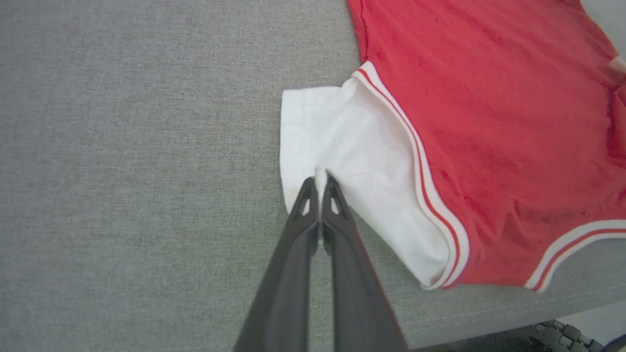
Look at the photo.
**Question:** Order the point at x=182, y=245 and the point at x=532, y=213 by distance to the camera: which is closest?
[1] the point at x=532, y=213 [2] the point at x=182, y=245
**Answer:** 2

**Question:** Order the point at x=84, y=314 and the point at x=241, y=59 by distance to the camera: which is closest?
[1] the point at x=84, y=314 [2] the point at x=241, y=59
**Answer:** 1

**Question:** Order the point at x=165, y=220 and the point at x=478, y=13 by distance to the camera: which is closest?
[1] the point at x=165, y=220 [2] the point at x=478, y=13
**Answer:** 1

